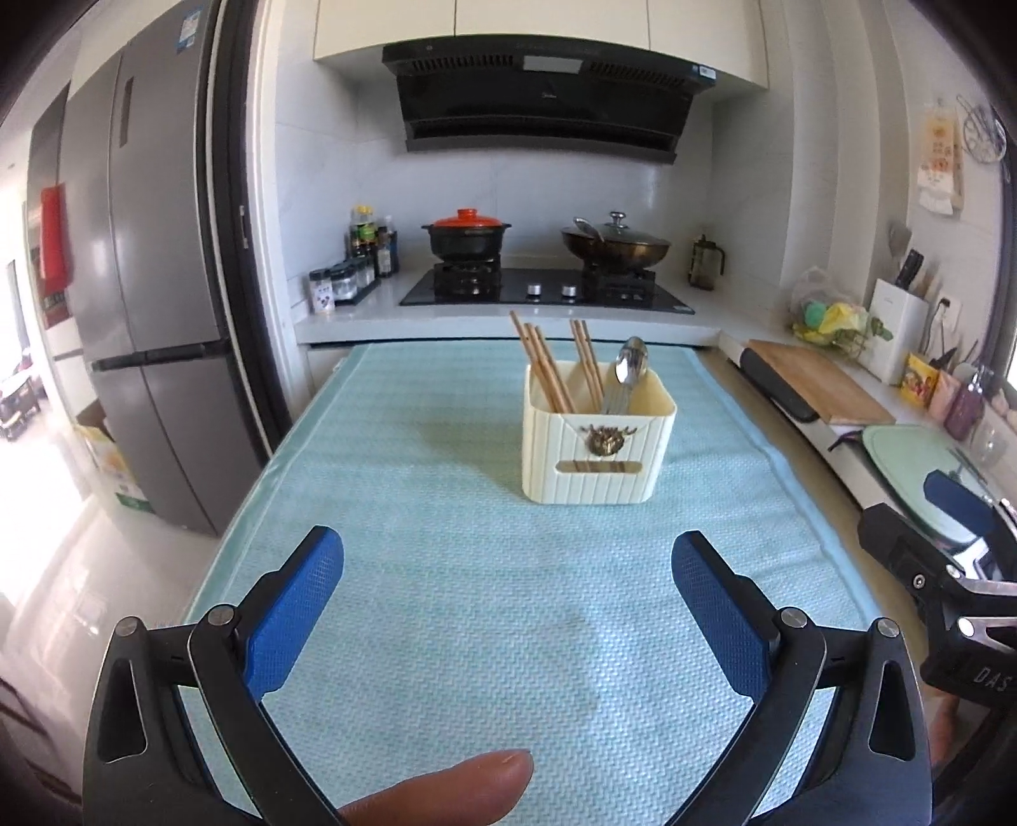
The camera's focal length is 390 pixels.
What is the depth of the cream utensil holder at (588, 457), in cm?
41.4
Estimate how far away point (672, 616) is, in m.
0.31
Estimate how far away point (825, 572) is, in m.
0.32
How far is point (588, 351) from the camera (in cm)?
47.7
